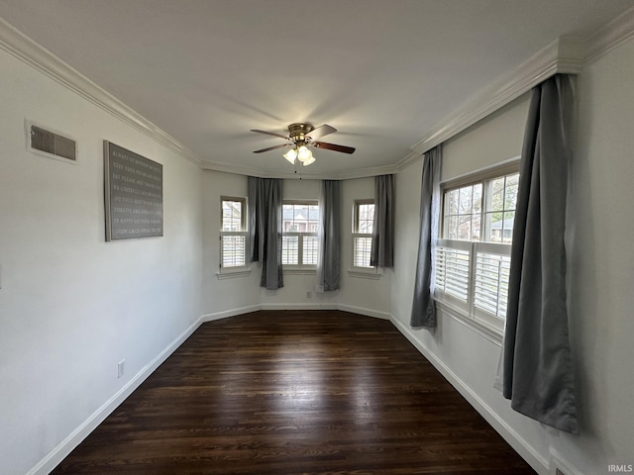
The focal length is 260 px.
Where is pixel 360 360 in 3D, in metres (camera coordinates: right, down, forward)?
(0.51, 1.45, 3.07)

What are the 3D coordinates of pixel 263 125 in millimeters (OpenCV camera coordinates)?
(-514, -1070, 2492)

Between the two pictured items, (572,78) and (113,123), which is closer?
(572,78)

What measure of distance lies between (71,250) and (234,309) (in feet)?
9.70

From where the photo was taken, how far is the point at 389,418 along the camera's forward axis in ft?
7.02

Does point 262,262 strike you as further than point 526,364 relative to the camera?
Yes

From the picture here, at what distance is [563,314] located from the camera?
145 centimetres

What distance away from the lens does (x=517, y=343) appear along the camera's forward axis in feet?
5.18

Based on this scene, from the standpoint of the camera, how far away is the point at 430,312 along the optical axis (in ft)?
9.78

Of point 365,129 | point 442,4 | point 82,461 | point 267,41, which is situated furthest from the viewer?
point 365,129

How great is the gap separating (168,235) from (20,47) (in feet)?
6.39

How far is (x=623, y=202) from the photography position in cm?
125

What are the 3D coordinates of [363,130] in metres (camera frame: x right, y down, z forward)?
(0.47, -1.09, 2.65)

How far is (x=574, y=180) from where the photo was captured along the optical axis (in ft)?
4.85

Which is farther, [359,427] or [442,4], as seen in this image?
[359,427]

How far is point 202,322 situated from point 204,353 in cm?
104

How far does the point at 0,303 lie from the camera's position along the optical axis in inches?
54.1

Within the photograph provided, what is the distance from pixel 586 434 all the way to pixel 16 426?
3111 mm

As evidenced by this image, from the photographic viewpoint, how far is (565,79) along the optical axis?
4.89ft

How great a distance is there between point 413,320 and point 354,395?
1104 mm

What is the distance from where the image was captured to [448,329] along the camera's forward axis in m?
2.72

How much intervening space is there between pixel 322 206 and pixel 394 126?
2350 mm

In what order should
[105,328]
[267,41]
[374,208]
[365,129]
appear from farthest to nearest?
1. [374,208]
2. [365,129]
3. [105,328]
4. [267,41]
